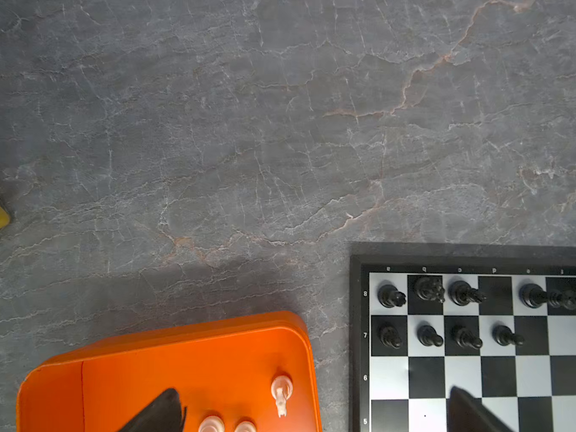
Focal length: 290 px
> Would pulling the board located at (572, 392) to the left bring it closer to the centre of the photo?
yes
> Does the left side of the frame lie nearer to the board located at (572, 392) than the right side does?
no
